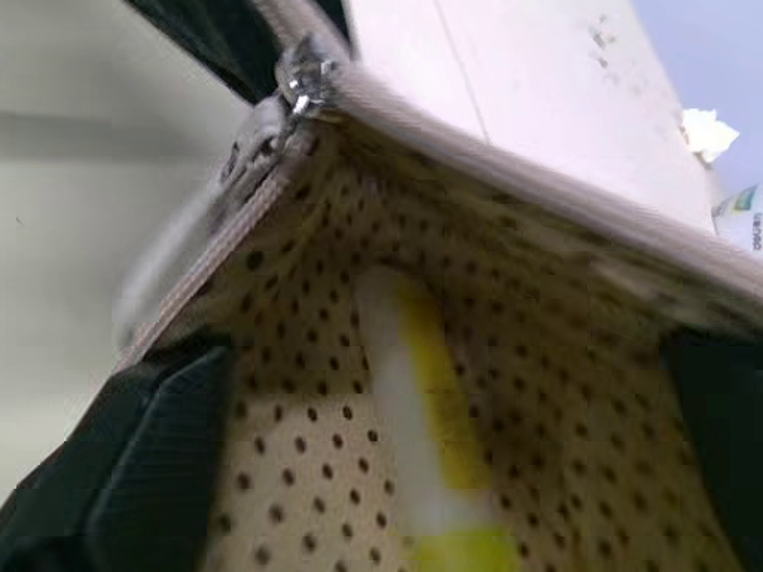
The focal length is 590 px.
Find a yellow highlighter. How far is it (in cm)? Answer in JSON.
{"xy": [442, 488], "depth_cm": 13.0}
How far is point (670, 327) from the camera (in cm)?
8.7
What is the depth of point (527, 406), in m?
0.13
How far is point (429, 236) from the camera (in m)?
0.13
